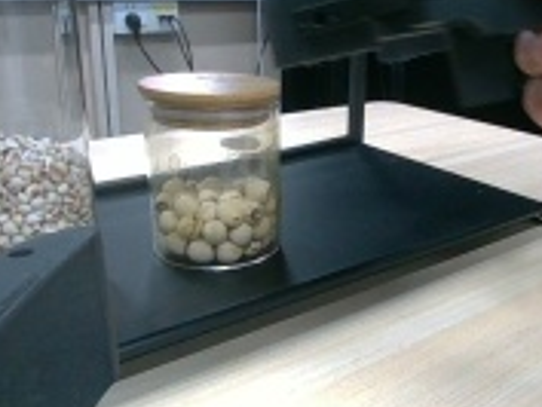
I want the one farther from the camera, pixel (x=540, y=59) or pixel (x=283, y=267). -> pixel (x=283, y=267)
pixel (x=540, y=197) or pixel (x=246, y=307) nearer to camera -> pixel (x=246, y=307)
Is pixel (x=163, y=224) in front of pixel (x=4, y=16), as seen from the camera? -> No.
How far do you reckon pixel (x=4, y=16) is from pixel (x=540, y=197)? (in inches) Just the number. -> 14.5
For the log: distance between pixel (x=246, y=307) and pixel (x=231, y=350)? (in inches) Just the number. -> 0.8
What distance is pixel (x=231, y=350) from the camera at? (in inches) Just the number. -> 11.4
